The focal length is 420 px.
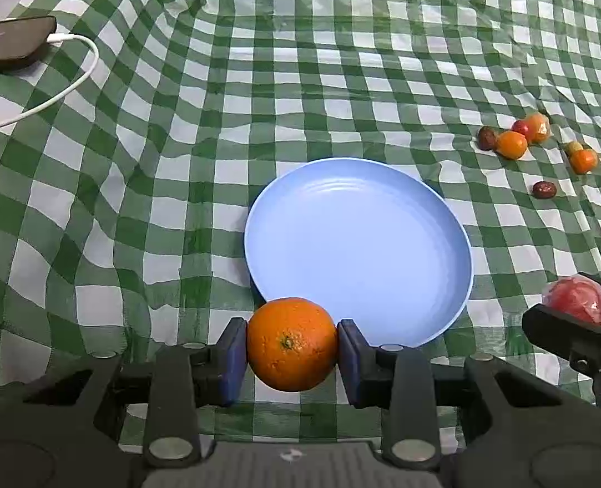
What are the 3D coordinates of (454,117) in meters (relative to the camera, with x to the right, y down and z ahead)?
(0.207, -0.167, 0.503)

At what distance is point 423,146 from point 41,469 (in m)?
0.477

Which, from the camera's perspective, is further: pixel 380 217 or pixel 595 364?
pixel 380 217

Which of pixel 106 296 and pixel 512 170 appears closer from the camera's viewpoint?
pixel 106 296

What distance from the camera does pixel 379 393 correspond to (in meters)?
0.098

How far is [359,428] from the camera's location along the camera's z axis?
28.1 cm

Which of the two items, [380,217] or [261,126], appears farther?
[261,126]

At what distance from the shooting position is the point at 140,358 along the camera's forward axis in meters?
0.256

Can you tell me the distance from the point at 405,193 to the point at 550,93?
1.291 feet

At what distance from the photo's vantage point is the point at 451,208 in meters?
0.410

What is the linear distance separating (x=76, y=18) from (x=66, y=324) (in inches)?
11.87

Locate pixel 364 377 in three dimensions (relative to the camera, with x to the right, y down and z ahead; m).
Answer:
(0.016, 0.034, 0.100)

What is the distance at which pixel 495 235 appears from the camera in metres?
0.393

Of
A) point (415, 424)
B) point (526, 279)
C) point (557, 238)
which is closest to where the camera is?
point (415, 424)

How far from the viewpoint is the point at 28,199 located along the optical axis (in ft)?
0.722

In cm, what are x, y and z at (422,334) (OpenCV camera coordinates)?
(9.6, 7.2, 31.0)

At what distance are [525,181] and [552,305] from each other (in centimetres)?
35.6

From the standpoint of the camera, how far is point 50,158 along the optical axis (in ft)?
0.835

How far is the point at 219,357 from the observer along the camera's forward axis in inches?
4.18

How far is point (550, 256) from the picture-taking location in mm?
378

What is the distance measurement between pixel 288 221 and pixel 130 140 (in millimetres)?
167

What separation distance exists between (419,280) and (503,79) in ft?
1.364

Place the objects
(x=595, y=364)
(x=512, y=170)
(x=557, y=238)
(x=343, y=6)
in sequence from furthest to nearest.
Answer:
(x=343, y=6)
(x=512, y=170)
(x=557, y=238)
(x=595, y=364)
